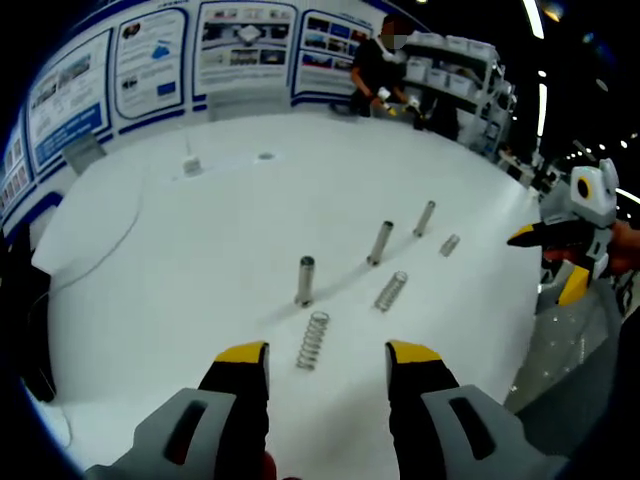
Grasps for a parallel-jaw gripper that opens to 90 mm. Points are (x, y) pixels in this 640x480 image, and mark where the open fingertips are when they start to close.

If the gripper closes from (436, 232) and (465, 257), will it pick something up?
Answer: Yes

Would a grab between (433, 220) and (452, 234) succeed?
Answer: No

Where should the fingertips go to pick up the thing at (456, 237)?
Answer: [[439, 239], [458, 254]]

